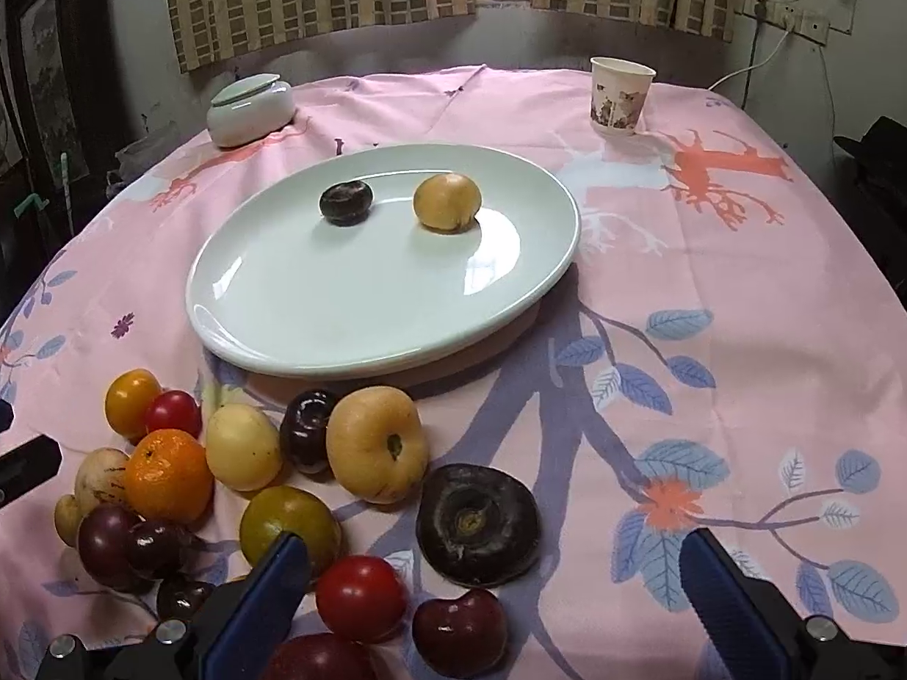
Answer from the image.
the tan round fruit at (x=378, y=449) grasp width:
4.0 cm
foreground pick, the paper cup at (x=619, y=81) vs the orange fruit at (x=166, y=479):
the orange fruit
